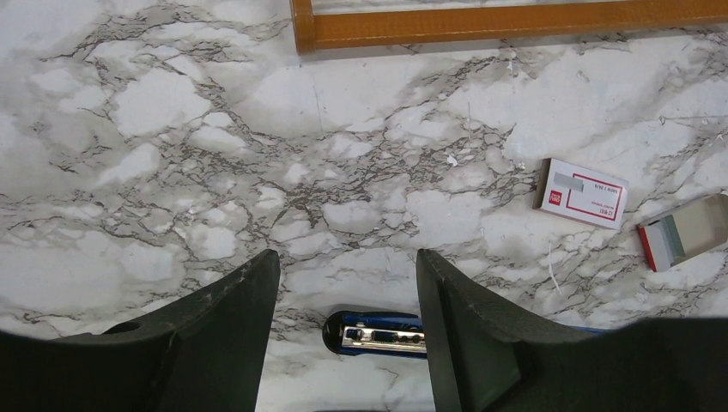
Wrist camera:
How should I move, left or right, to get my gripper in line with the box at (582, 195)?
Right.
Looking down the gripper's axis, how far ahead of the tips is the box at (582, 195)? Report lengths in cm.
Approx. 10.3 cm.
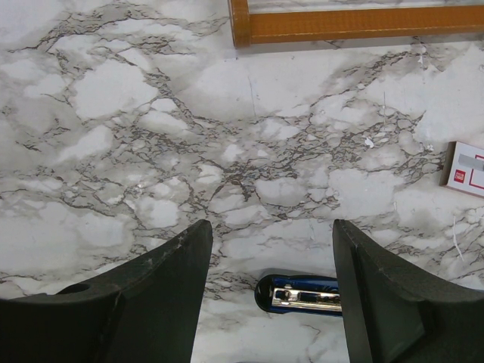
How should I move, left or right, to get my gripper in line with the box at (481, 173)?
Right.
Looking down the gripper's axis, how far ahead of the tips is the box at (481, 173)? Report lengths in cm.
Approx. 10.2 cm.
